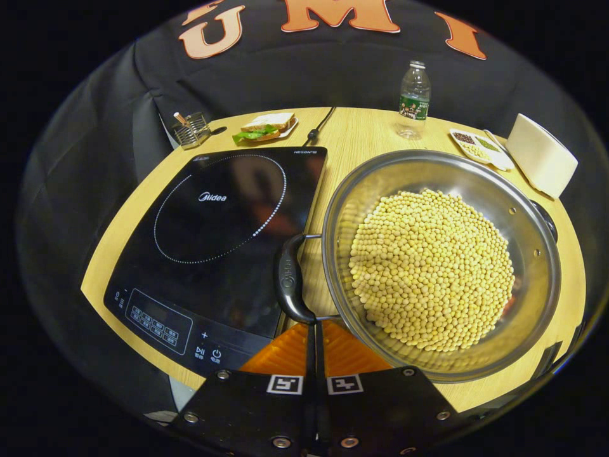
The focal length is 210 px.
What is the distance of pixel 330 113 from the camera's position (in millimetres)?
501

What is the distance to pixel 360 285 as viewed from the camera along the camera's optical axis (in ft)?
0.607

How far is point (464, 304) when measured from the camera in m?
0.148

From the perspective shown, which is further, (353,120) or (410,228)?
(353,120)

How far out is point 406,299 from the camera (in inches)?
6.60

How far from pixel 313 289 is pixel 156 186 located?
431 millimetres

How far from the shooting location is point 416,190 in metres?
0.241

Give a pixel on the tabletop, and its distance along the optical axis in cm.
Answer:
(361, 129), 40.9 cm

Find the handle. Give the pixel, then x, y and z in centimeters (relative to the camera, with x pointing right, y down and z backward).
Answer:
(288, 280), at (-1.2, 4.3, -14.5)

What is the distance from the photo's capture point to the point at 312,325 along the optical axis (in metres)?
0.126

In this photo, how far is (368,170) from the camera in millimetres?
209

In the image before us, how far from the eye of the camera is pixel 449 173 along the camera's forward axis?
21.7cm

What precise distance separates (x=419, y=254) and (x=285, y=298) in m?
0.153

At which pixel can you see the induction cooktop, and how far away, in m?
(216, 237), 0.201 m

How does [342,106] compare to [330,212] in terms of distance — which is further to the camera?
[342,106]

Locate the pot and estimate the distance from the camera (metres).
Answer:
(442, 264), 0.183 metres

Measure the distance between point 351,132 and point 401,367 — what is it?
1.529ft

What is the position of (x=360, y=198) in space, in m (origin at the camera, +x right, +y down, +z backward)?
(0.061, -0.038, -0.215)

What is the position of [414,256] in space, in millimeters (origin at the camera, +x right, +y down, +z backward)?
(118, 34, -194)

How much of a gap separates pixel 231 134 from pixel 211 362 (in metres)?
0.551
